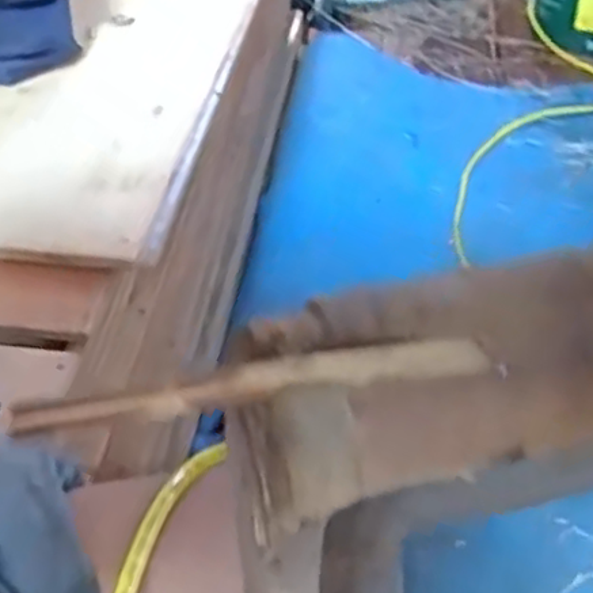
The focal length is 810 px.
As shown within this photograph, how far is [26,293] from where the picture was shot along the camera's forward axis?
2.263 ft

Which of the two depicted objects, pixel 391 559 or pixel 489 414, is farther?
pixel 391 559

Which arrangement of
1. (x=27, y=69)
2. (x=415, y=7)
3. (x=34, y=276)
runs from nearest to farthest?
1. (x=34, y=276)
2. (x=27, y=69)
3. (x=415, y=7)

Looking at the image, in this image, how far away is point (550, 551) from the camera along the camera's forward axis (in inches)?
31.86

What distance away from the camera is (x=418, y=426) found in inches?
6.56

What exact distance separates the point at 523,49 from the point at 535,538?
4.238 feet

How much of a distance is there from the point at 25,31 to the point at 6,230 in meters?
0.293

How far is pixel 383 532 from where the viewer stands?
1.048 feet

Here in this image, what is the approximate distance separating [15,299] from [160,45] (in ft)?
1.534

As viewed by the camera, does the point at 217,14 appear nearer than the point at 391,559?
No

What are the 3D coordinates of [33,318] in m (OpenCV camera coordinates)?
(-0.220, 0.018, 0.674)

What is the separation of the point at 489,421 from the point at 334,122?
153.8 centimetres

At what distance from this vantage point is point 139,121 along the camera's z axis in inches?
35.00

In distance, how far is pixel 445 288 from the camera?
175 millimetres

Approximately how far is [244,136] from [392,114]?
1.887 feet

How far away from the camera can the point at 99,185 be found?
0.767 meters

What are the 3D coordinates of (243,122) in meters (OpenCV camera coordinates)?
(-0.072, -0.238, 1.096)

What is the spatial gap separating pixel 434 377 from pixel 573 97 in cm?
150.7

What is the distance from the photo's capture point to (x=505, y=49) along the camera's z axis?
5.887 feet

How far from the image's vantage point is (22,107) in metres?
0.895

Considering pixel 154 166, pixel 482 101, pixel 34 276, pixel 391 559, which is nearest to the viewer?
pixel 391 559

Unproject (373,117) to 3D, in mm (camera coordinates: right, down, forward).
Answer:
(155, -361, 1614)
